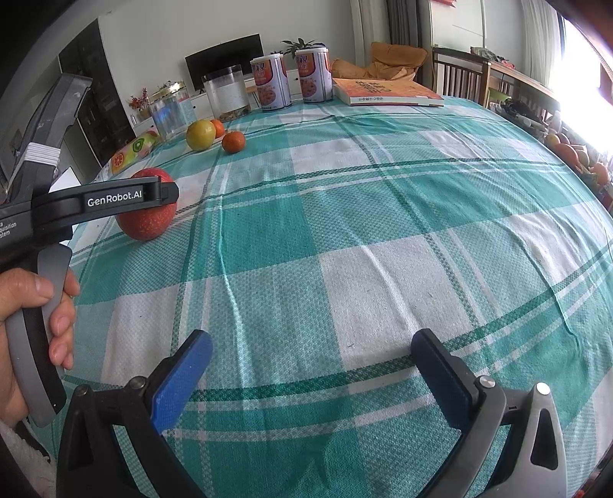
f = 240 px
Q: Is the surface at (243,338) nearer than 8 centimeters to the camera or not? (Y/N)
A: N.
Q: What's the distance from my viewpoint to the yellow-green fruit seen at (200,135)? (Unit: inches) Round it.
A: Roughly 11 inches.
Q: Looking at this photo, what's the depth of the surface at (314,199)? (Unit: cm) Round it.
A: Roughly 19 centimeters.
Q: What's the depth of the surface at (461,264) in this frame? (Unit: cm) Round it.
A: Roughly 13 centimeters.
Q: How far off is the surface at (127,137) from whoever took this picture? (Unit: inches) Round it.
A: Roughly 80 inches.
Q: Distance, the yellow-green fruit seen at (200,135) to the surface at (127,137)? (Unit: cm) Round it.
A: Roughly 313 centimeters.
